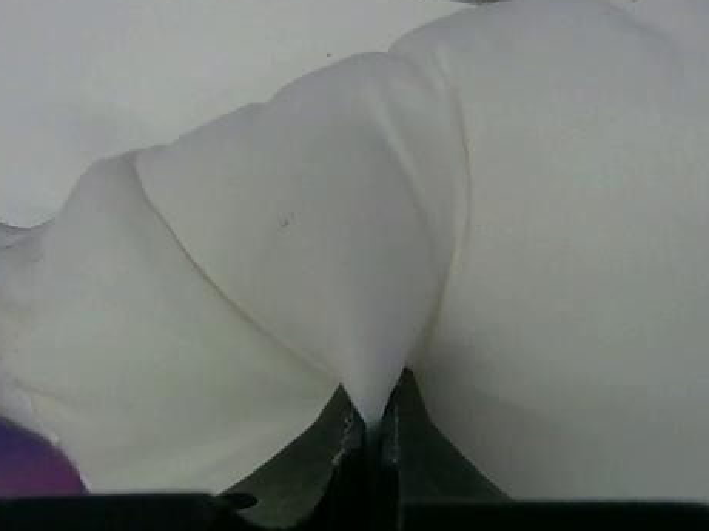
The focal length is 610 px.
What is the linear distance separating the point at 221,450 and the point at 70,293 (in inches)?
2.21

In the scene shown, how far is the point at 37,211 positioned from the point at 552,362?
253 millimetres

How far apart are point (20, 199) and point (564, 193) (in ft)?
0.84

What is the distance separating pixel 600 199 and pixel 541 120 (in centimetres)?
3.0

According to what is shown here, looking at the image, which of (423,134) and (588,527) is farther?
(423,134)

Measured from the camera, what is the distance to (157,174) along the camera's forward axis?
0.17 m

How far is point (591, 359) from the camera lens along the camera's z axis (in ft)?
0.55

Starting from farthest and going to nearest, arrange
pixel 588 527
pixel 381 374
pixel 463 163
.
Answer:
pixel 463 163 > pixel 381 374 > pixel 588 527

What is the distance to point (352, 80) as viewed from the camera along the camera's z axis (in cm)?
18.5

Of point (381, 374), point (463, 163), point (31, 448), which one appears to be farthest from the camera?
point (31, 448)

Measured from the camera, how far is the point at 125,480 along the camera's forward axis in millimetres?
163

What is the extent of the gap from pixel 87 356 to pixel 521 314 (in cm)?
11.6

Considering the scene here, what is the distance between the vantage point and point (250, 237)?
16.1 cm

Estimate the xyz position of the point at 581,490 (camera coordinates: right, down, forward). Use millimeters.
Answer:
(63, 62, 160)

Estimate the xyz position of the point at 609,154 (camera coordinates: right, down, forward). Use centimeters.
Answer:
(7.8, -3.4, 18.3)

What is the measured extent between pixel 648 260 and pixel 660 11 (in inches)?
3.45

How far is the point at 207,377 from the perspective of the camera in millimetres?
153

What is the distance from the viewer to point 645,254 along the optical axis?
176mm

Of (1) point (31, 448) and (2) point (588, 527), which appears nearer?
(2) point (588, 527)

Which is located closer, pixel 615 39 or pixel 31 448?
pixel 615 39

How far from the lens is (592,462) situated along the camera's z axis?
6.38 inches

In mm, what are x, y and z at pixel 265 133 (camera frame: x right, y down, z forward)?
(-25, -37, 178)

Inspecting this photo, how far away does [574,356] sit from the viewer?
168 mm
